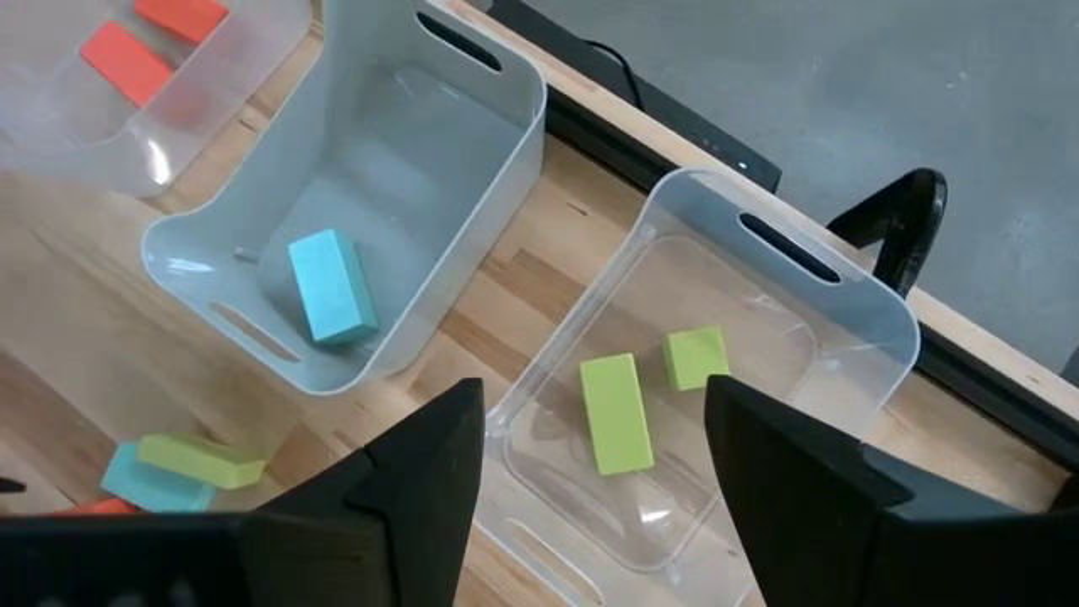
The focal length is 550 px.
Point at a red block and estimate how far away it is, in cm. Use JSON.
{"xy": [122, 58], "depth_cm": 34.4}
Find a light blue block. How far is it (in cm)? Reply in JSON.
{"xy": [327, 270], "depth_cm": 31.4}
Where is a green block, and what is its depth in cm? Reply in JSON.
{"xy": [619, 440], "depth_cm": 28.7}
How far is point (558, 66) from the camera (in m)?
0.35
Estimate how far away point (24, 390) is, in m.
0.35
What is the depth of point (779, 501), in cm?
7.8
